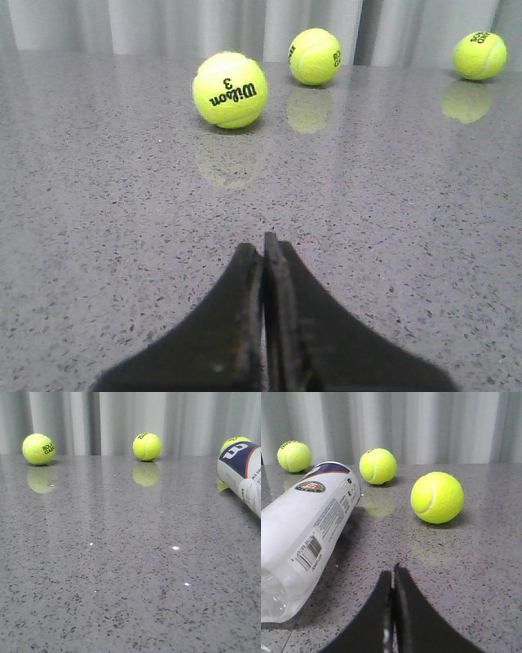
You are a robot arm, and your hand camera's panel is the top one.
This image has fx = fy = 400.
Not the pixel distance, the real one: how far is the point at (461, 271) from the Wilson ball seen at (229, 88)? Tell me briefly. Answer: Around 22.1cm.
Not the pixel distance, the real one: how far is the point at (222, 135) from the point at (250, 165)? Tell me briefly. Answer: Around 6.2cm.
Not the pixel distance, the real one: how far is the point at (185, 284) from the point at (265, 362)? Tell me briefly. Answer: Around 6.4cm.
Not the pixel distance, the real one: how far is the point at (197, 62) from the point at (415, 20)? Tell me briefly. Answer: Around 34.1cm.
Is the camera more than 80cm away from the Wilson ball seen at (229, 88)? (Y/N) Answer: N
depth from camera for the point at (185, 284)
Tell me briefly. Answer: Looks like 19.7cm.
